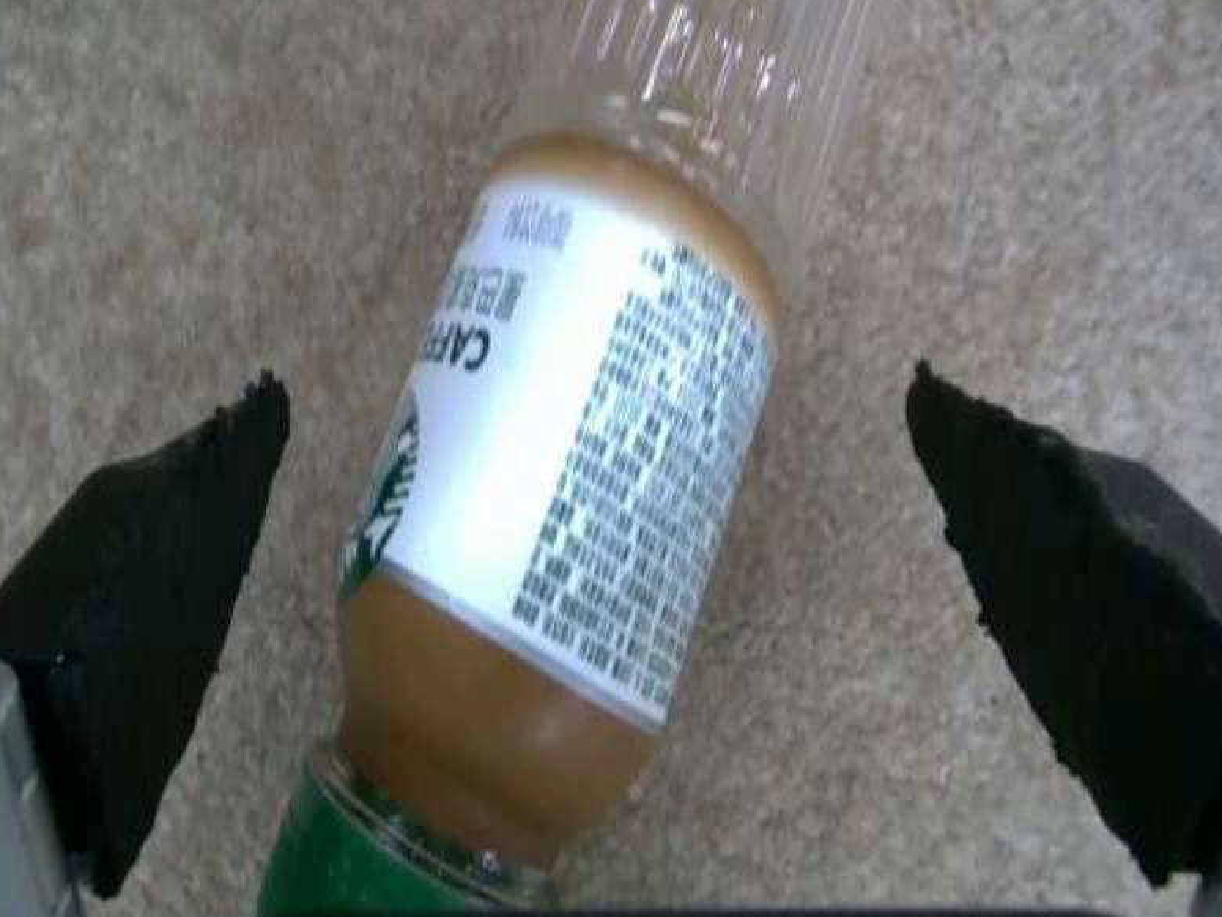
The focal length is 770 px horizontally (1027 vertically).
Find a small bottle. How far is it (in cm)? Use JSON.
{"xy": [526, 564], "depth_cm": 9.7}
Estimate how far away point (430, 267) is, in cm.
16.1
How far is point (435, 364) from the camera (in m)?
0.110
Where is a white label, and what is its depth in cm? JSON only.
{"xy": [578, 407], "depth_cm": 9.9}
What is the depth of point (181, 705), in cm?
8.8
